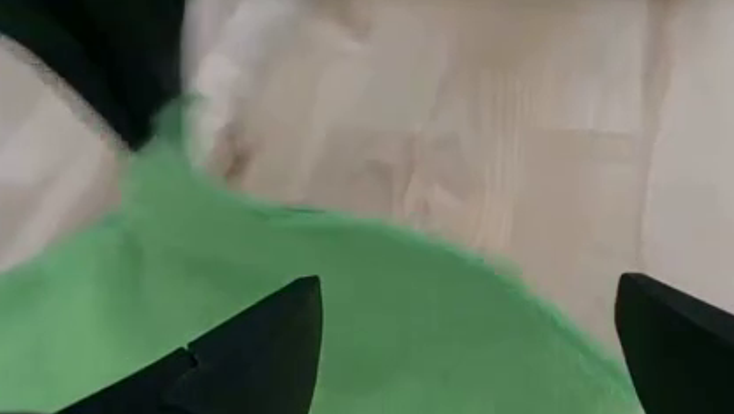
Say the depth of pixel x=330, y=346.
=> 8.4 inches
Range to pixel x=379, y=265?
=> 8.9 inches
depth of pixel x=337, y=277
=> 9.0 inches
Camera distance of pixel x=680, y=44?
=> 10.0 inches
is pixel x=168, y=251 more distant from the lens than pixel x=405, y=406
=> yep
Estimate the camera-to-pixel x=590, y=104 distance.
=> 9.7 inches
